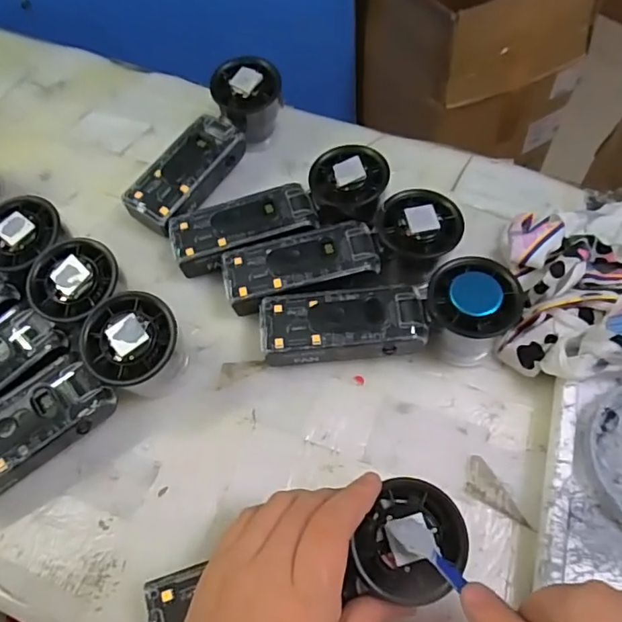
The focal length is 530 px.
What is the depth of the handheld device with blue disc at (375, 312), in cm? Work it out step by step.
Opposite edges: (260, 317), (524, 304)
Physical span ≈ 18.0 cm
Apparent span = √((524 - 260)² + (317 - 304)²) = 264 px
Distance from the camera = focal length × physical span / apparent span = 530 × 18.0 / 264 = 36.1 cm
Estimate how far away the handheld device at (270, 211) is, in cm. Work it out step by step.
Opposite edges: (170, 242), (390, 169)
Physical span ≈ 17.6 cm
Apparent span = √((390 - 170)² + (242 - 169)²) = 232 px
Distance from the camera = focal length × physical span / apparent span = 530 × 17.6 / 232 = 40.2 cm
